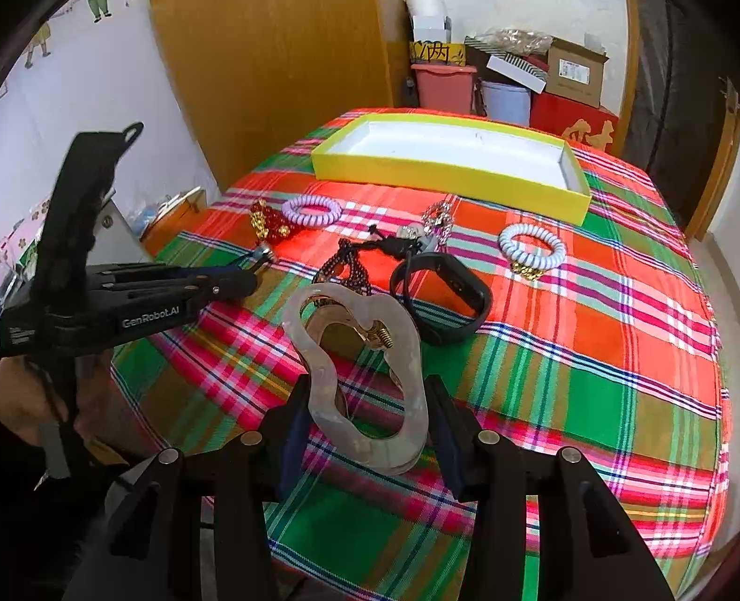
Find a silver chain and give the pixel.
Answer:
(437, 219)

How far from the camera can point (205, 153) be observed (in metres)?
0.952

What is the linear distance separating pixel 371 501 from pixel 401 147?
0.361 m

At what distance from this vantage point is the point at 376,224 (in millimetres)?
236

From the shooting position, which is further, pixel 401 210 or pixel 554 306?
pixel 401 210

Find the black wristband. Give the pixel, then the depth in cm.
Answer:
[442,296], 18.2 cm

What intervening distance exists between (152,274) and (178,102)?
1132mm

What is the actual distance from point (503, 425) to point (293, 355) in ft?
0.415

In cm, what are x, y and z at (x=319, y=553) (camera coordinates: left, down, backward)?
(2.3, 11.9, -9.5)

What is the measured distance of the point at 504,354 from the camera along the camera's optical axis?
0.151 metres

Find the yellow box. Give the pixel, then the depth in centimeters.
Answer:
(444, 177), 23.8 centimeters

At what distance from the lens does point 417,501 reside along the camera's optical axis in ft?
0.357

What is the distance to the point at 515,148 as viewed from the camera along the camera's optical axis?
30.0 centimetres

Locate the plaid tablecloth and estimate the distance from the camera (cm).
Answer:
[580, 371], 13.5 cm

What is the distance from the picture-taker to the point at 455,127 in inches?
12.59

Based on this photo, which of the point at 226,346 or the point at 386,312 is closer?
the point at 386,312

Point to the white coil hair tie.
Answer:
[533, 247]

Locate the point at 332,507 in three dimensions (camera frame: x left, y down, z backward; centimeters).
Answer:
(1.7, 9.8, -11.1)

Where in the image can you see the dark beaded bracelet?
(346, 270)

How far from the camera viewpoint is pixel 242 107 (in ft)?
2.459

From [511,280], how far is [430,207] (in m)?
0.096

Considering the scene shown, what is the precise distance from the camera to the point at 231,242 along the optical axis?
251 millimetres

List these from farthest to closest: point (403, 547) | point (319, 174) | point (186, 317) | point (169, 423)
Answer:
point (319, 174) → point (169, 423) → point (186, 317) → point (403, 547)
